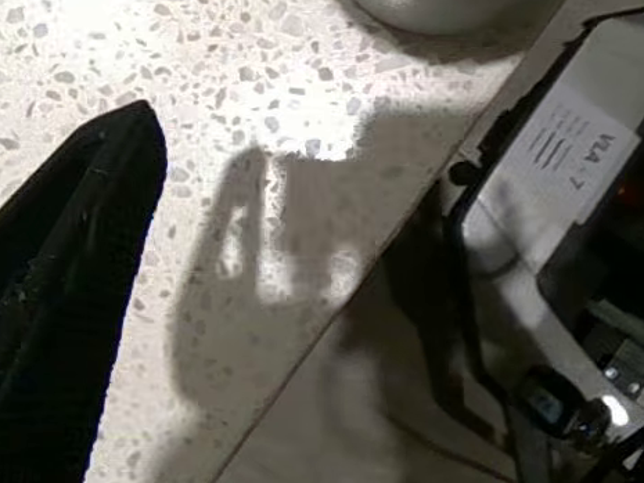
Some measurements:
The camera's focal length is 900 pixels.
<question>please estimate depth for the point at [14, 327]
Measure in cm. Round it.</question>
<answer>Approximately 9 centimeters.</answer>
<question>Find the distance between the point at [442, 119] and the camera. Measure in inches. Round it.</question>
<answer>The point at [442, 119] sits about 9 inches away.</answer>
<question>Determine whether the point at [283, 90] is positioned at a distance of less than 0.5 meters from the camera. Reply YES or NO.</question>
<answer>YES.</answer>
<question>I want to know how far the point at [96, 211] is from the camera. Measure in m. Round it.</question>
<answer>Somewhere near 0.10 meters.</answer>
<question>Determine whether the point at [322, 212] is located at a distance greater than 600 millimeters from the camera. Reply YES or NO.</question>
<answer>NO.</answer>
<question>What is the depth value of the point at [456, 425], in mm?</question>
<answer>It's 1119 millimeters away.</answer>
